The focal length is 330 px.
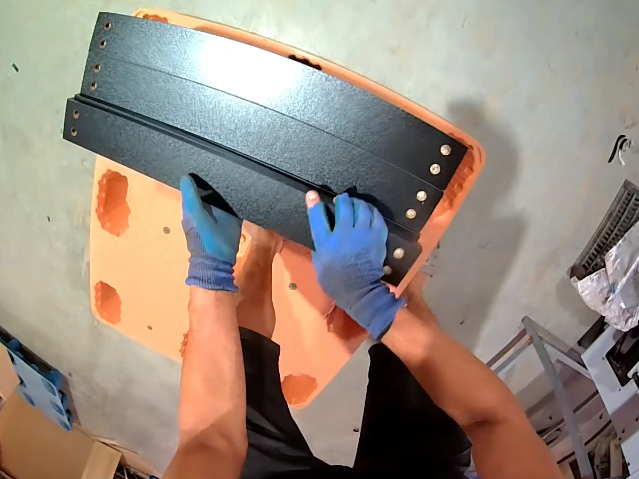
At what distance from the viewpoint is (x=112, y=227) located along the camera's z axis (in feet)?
2.943

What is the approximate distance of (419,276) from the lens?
101.6cm

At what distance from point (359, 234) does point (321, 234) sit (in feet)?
0.160

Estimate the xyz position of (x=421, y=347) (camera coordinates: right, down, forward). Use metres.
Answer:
(0.125, 0.129, 0.369)

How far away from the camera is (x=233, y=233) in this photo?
1.461 feet

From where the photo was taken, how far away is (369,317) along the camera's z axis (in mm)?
402

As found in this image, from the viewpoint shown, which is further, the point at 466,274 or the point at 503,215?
the point at 466,274

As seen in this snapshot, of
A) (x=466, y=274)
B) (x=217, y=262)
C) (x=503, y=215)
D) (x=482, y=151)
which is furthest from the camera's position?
(x=466, y=274)

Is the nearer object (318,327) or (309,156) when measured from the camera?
(309,156)

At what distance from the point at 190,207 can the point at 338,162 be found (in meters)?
0.210

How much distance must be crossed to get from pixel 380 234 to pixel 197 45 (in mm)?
365

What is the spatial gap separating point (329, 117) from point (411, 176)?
14.8 centimetres

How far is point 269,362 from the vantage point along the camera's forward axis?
19.88 inches

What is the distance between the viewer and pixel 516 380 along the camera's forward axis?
4.791 feet

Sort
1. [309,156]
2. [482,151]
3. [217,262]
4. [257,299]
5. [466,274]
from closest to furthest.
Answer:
[217,262]
[309,156]
[257,299]
[482,151]
[466,274]

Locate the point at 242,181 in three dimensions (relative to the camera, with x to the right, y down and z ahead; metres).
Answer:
(-0.104, -0.079, 0.431)

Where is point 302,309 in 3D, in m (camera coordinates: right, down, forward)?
(-0.051, 0.210, 0.978)

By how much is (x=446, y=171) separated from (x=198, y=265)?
0.366 metres

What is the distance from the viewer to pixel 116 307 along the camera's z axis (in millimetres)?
1053

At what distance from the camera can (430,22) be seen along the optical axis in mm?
696

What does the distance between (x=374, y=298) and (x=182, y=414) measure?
27.2 cm

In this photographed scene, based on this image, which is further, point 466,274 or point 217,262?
point 466,274

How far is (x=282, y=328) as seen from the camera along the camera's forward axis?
3.326ft
